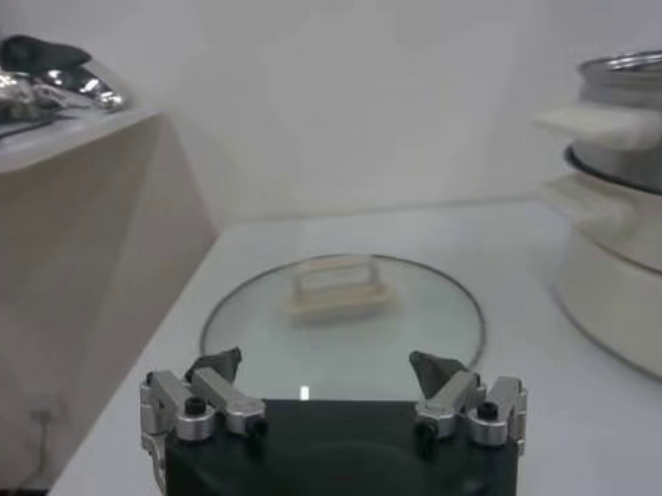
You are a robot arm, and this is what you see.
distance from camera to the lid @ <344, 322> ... 0.45 m
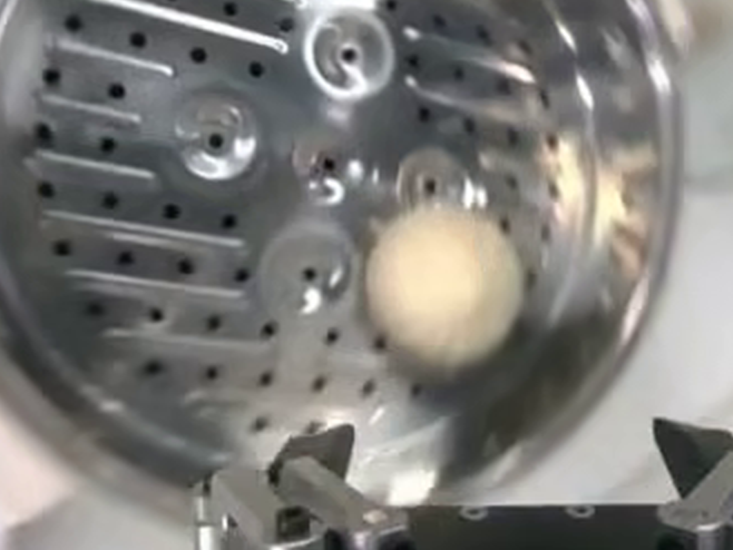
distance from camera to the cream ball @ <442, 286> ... 0.32 m
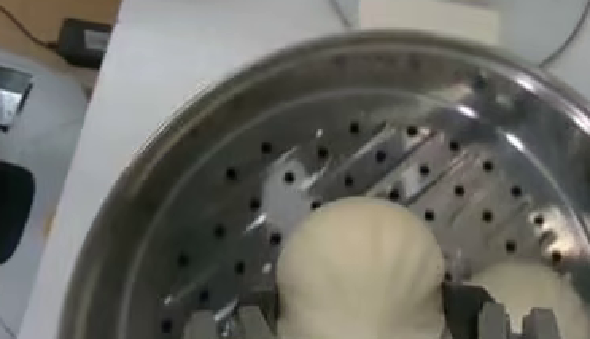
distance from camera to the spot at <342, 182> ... 0.31 m
